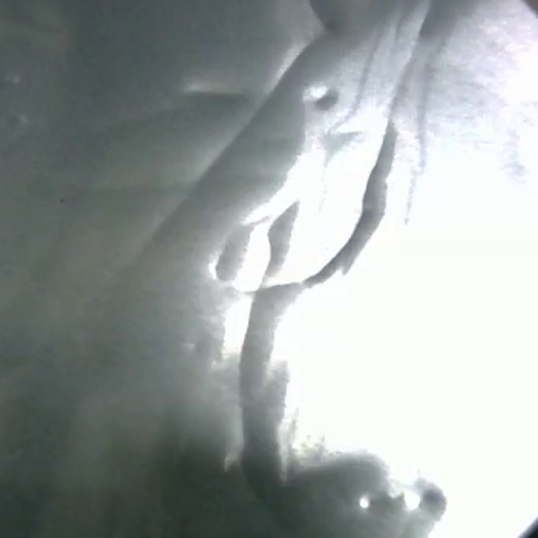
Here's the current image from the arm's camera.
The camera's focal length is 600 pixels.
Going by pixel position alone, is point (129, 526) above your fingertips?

no

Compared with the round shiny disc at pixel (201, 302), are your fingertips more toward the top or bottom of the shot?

bottom

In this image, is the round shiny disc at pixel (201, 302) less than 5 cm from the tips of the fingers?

no

